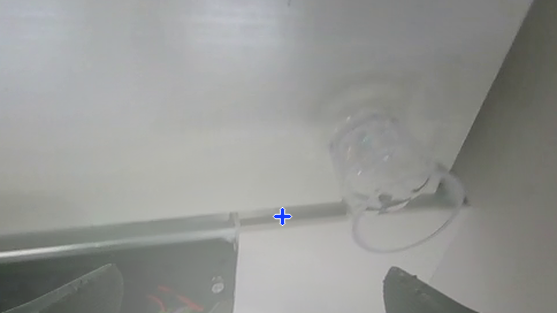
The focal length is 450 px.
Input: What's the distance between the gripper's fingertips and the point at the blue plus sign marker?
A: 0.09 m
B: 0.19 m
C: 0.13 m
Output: B
